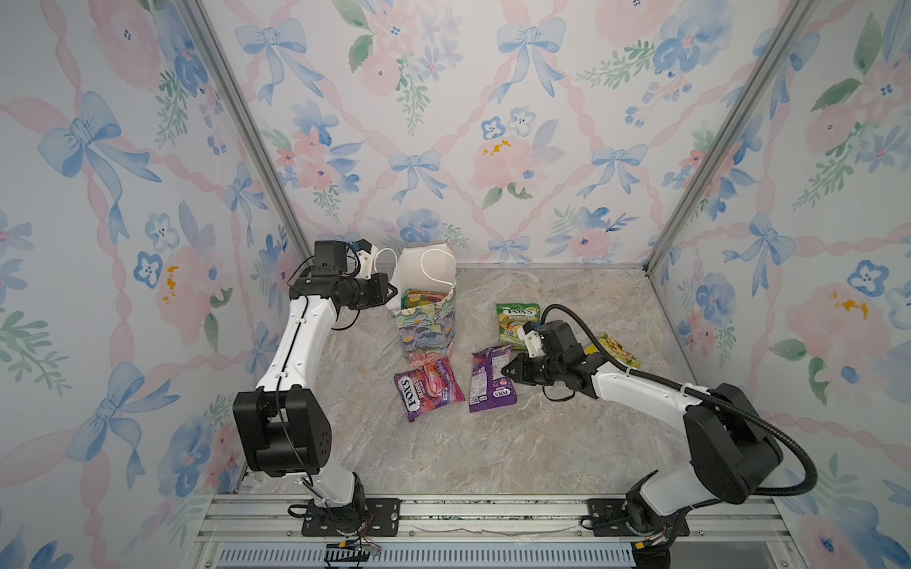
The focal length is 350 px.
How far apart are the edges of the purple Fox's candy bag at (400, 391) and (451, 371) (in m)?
0.14
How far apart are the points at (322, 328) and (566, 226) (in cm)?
86.1
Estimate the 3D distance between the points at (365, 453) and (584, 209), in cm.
92.9
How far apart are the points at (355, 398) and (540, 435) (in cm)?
48.4
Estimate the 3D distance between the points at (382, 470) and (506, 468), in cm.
28.8
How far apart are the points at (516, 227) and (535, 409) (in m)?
0.57
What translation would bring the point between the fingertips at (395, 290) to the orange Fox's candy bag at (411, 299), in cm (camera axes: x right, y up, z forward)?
1.8, -1.9, 13.1
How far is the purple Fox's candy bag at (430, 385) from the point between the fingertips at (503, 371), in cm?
19.2
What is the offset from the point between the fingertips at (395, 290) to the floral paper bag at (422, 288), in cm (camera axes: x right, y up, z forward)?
4.8, 1.2, 15.6
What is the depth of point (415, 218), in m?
1.13
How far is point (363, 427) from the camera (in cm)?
88.1
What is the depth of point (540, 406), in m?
0.92
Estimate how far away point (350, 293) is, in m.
0.70
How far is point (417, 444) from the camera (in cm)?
85.6
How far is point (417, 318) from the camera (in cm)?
82.3
